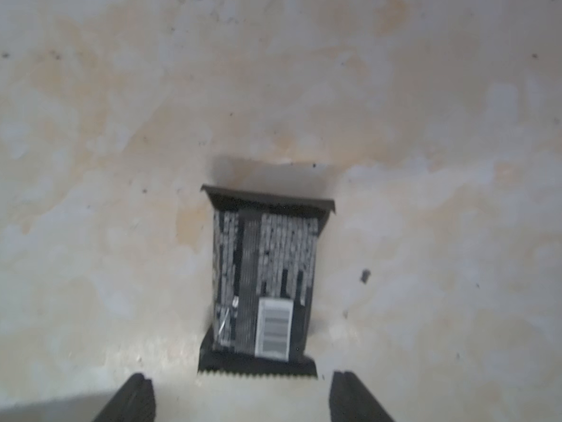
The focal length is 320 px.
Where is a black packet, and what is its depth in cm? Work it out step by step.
Location: (267, 229)
Edges: (256, 374), (268, 194)
Apparent size = √((268 − 256)² + (374 − 194)²) = 180 px
Real size ≈ 7.5 cm
Depth = focal length × real size / apparent size = 320 × 7.5 / 180 = 13.3 cm
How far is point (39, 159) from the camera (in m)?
0.139
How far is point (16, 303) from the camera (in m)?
0.156
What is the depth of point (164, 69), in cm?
12.8
